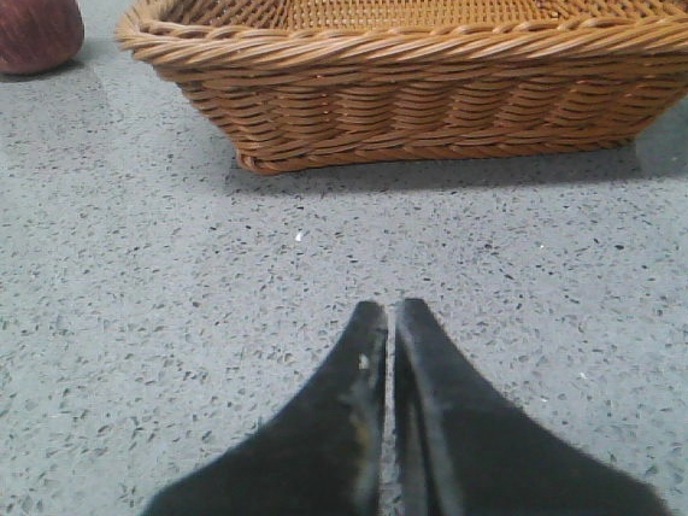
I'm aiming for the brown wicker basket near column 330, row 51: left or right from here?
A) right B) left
B) left

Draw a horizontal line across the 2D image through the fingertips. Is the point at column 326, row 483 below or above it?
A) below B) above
A) below

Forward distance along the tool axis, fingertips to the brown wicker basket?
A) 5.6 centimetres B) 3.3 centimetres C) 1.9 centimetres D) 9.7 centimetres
D) 9.7 centimetres

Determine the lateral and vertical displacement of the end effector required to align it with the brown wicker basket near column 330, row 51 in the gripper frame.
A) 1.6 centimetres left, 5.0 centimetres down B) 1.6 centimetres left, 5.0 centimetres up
B) 1.6 centimetres left, 5.0 centimetres up

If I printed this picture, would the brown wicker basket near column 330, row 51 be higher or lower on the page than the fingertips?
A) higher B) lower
A) higher

